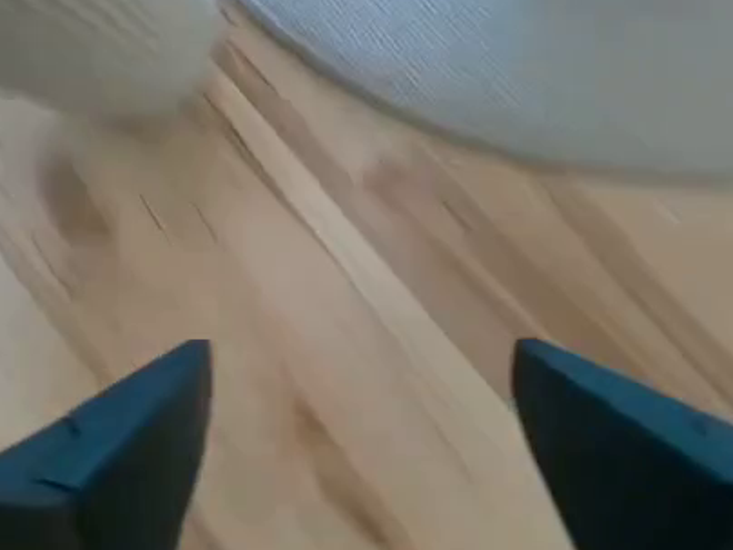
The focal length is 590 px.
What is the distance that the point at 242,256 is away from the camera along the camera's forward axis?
18.3 centimetres

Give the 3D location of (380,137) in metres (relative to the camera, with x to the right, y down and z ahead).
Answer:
(0.004, -0.042, 0.179)

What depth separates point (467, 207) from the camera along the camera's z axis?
17.6 cm

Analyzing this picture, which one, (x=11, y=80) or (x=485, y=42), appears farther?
(x=485, y=42)

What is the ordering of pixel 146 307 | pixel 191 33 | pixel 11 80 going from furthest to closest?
pixel 146 307
pixel 191 33
pixel 11 80

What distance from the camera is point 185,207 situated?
0.608ft

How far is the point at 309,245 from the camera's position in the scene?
0.594 ft

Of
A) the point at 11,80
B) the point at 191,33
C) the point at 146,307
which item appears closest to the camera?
the point at 11,80

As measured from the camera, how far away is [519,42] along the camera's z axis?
0.173 meters

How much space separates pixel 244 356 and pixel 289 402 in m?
0.020

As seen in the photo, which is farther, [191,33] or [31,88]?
[191,33]

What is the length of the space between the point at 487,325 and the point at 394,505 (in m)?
0.060

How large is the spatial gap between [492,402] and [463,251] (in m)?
0.044

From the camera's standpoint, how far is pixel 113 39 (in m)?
0.133

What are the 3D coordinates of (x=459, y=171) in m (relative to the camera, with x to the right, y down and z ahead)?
(0.027, -0.030, 0.177)

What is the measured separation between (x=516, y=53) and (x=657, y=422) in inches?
5.02

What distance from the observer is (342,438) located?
0.180 m

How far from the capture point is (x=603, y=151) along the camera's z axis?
0.560 ft

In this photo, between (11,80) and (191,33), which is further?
(191,33)

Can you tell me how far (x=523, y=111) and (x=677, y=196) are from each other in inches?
1.88

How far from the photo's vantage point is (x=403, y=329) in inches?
7.01

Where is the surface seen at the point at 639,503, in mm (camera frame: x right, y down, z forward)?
(33, 28, 76)

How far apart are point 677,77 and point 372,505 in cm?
14.9
